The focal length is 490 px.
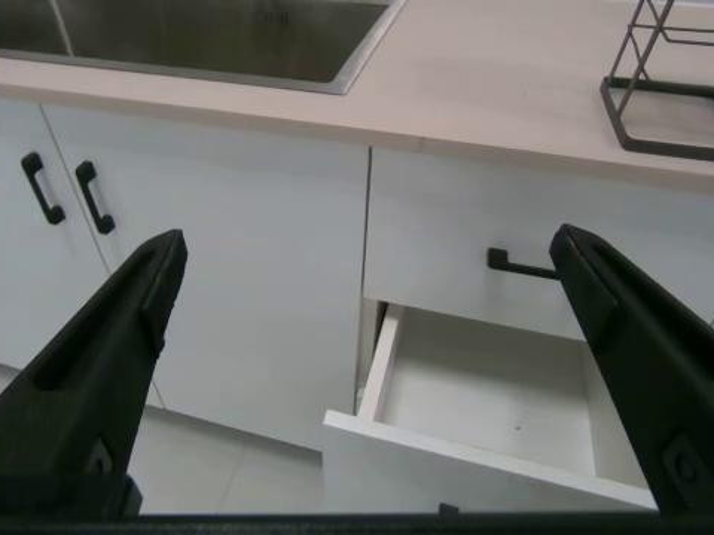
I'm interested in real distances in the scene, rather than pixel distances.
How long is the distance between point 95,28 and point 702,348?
111.9 centimetres

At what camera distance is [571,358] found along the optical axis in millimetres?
784

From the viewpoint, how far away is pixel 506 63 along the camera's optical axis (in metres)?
0.613

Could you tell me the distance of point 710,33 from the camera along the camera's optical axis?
0.757m

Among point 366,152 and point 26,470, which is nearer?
point 26,470

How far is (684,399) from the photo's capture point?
0.084 meters

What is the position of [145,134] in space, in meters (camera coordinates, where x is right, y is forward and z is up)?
(-0.238, 0.535, 0.149)

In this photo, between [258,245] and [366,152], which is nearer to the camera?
[366,152]

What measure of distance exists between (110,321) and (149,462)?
101.4cm

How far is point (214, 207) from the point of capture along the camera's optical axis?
57.9cm

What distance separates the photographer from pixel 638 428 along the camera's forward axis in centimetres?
9.7

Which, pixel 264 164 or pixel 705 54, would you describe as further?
pixel 705 54

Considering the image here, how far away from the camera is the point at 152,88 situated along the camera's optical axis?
51.5 cm

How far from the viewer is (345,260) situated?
0.588 meters

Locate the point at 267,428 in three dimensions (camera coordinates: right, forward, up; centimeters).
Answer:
(-16.8, 88.5, -29.8)

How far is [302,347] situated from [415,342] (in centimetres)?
19.2

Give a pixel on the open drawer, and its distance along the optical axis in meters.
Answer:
(488, 388), 0.741 meters

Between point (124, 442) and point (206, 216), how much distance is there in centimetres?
53.1
